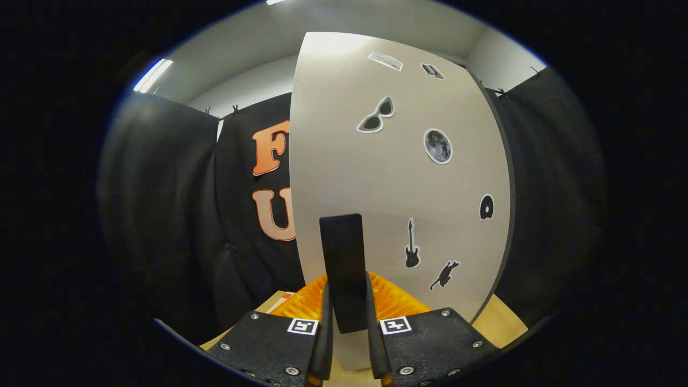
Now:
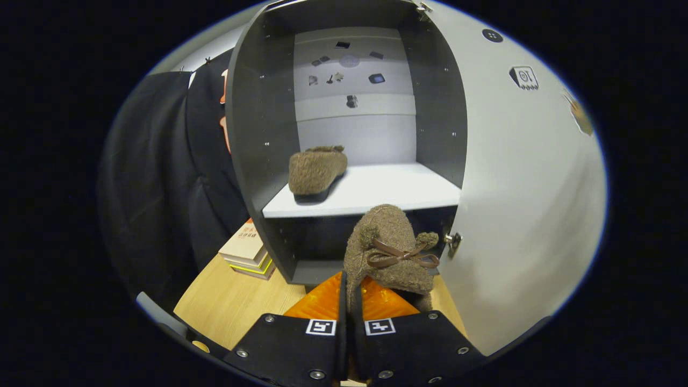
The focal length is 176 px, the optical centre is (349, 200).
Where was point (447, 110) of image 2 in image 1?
hidden
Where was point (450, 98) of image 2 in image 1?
hidden
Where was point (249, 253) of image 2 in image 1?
hidden
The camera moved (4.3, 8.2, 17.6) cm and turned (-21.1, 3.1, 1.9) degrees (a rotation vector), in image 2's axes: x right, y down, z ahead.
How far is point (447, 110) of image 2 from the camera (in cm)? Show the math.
Same point in image 1: hidden, so can't triangulate
Depth ~ 25.0 cm
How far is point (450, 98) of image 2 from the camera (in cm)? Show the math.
Same point in image 1: hidden, so can't triangulate
Depth ~ 22.2 cm
